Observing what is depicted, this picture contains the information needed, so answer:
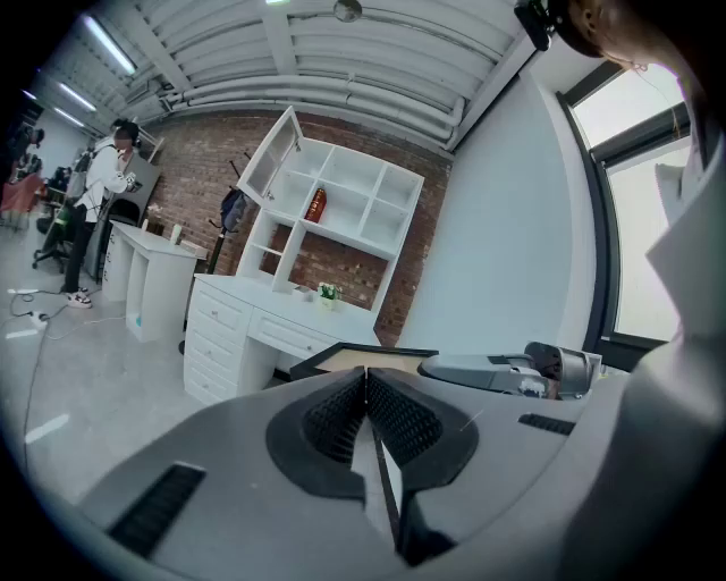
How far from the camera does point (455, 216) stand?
3.900ft

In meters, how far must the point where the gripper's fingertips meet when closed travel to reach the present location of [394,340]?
1.42

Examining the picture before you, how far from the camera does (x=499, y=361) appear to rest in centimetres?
11.4

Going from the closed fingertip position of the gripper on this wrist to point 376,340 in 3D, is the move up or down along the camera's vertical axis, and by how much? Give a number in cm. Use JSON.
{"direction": "down", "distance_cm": 22.6}

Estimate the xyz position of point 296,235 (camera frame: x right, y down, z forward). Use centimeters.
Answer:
(-47.3, -37.2, 114.5)

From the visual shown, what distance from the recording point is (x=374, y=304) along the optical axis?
1.31 metres

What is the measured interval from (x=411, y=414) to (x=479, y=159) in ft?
5.52

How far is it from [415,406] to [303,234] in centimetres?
137.2

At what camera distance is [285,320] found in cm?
71.8

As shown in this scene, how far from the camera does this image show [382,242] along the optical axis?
1.35 metres

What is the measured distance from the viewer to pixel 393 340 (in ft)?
4.74

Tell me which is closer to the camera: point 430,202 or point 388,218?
point 388,218

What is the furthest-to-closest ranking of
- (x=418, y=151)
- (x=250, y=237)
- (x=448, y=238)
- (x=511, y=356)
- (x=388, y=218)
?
(x=418, y=151) > (x=388, y=218) > (x=448, y=238) > (x=250, y=237) > (x=511, y=356)

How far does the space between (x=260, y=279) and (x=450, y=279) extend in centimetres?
137.9

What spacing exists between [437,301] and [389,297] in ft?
1.44

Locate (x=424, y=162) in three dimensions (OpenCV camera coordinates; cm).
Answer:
(62.6, -127.3, 146.4)

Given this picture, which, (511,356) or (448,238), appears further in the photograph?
(448,238)

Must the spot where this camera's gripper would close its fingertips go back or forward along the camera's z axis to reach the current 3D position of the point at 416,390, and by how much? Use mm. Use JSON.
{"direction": "back", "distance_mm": 34}

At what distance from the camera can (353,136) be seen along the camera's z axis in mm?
1408

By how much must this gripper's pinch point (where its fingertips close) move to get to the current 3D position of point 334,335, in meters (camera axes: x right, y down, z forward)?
(-0.139, 0.161, 0.637)

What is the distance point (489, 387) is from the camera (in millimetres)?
104

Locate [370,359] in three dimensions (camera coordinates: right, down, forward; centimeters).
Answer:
(0.9, 9.1, 20.8)

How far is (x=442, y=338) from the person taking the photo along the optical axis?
35.24 inches

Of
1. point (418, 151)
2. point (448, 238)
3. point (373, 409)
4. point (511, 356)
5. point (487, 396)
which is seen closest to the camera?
point (487, 396)

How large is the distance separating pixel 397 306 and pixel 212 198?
7.010ft

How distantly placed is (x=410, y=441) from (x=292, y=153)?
1.57 metres
